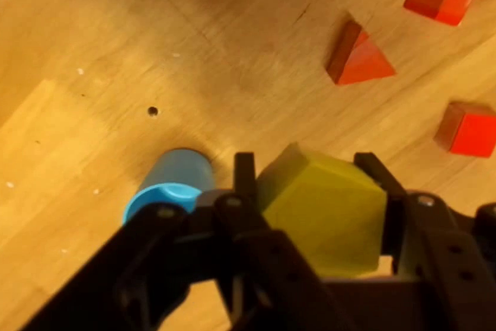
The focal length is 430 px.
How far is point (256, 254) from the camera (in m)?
0.094
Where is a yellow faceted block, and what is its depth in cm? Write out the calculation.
Pixel: (334, 214)
Edges: (277, 158), (378, 260)
Apparent size = √((378 − 277)² + (260 − 158)²) = 144 px
Actual size ≈ 4.6 cm
Depth = focal length × actual size ÷ apparent size = 430 × 4.6 ÷ 144 = 13.7 cm
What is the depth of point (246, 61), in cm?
36.9
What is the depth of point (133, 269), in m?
0.095
